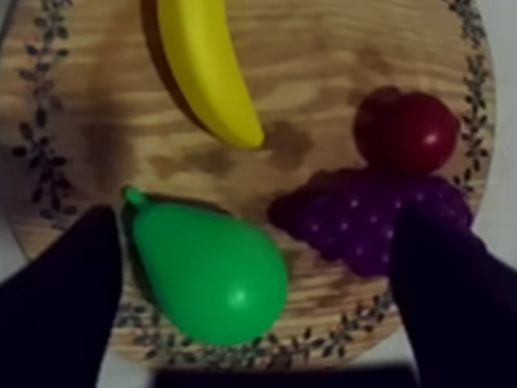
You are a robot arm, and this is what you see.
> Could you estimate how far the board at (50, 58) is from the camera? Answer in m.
Approximately 0.272 m.
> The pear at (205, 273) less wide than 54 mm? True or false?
false
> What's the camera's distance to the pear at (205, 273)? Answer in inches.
Somewhere near 10.2 in.
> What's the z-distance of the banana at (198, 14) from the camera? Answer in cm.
26.8 cm, roughly.
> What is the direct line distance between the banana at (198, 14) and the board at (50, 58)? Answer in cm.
Around 7.8 cm, point to point.
